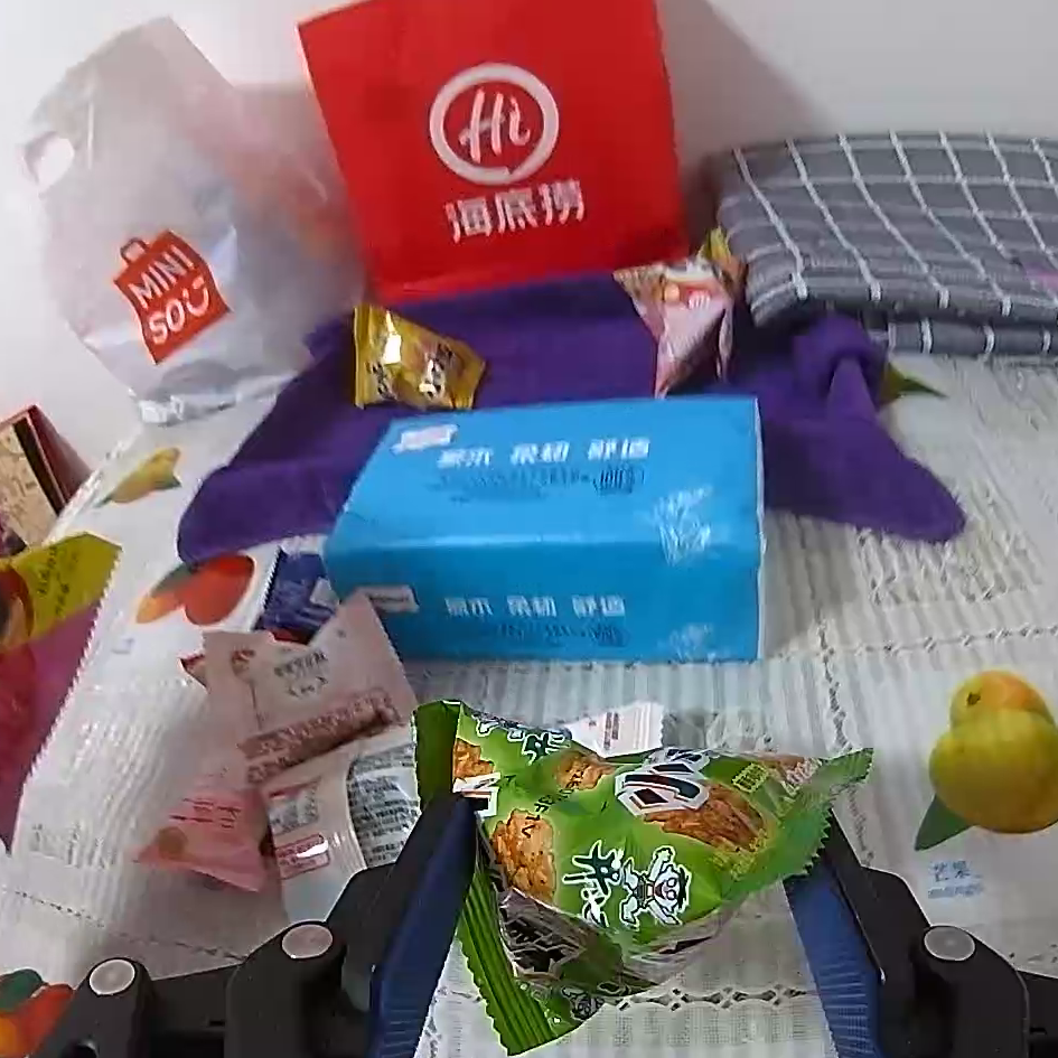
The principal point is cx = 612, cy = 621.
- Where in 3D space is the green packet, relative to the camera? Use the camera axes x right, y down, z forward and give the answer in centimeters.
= (-0.2, 3.2, 9.2)
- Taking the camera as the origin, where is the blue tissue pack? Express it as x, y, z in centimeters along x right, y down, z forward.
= (-1.3, -3.2, 21.3)
